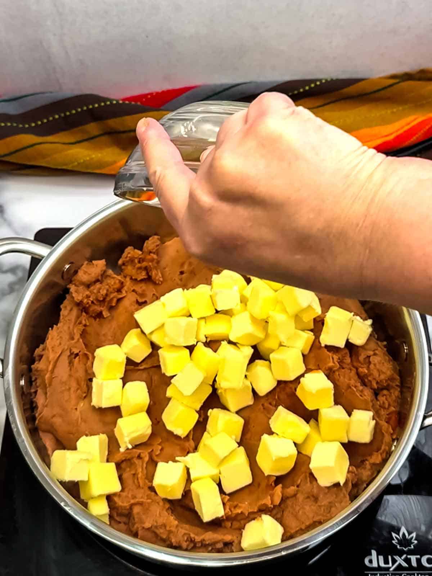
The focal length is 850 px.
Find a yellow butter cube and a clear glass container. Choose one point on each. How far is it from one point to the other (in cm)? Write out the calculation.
Yellow butter cube: at (231, 367), depth ≈ 54.1 cm
Clear glass container: at (184, 137), depth ≈ 50.7 cm
Difference across the image ≈ 14.4 cm
Depth difference = 54.1 - 50.7 = 3.4 cm
Total distance = √(difference across the image² + depth difference²) = √(14.4² + 3.4²) = 14.8 cm
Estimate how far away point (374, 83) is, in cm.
68.0
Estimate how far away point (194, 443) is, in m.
0.55
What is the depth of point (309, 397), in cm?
53.5
